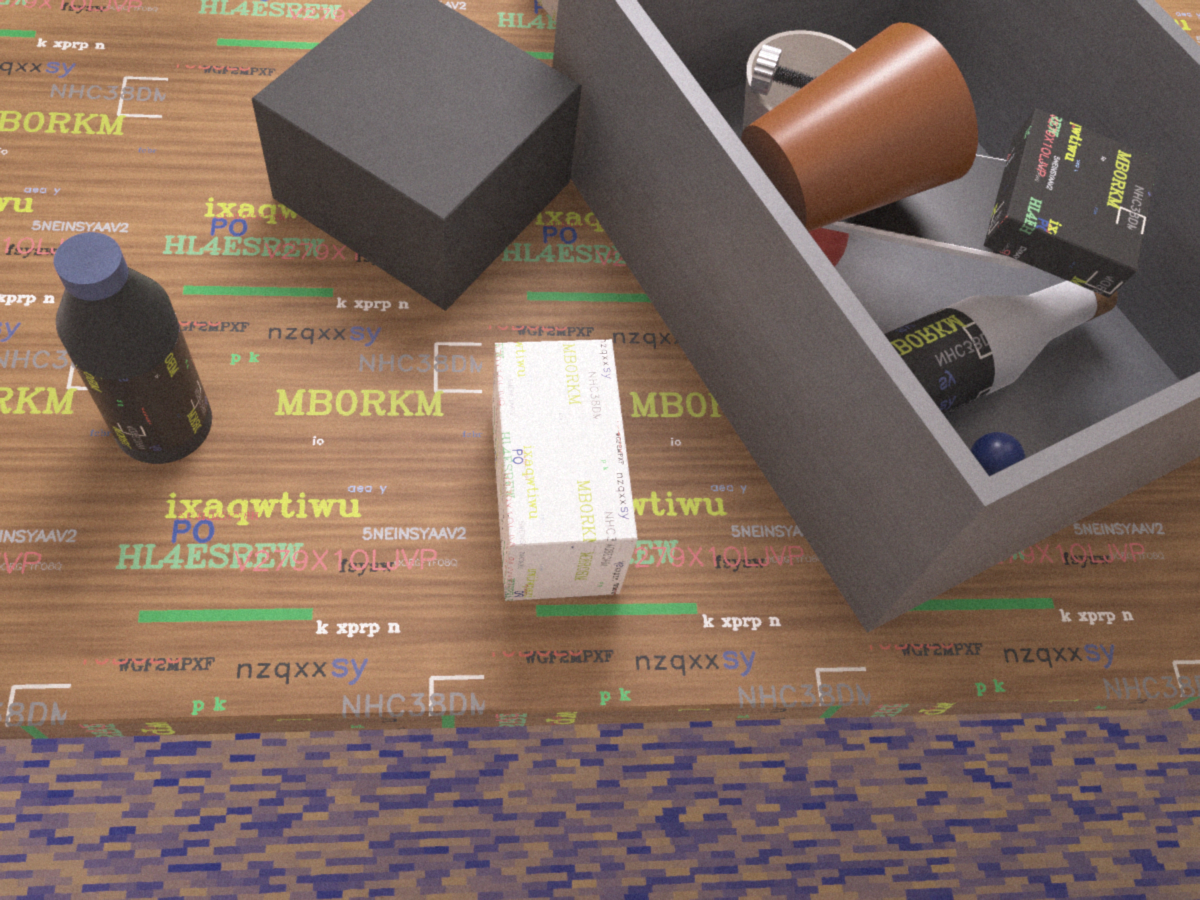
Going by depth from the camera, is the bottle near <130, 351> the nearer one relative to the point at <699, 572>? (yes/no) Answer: Yes.
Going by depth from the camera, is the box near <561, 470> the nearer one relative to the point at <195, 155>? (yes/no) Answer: Yes.
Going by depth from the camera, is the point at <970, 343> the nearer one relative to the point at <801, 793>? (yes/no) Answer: Yes.
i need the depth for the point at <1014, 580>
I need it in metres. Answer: 0.69
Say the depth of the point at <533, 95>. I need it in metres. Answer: 0.71
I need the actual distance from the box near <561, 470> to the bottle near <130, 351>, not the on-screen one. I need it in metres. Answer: 0.22
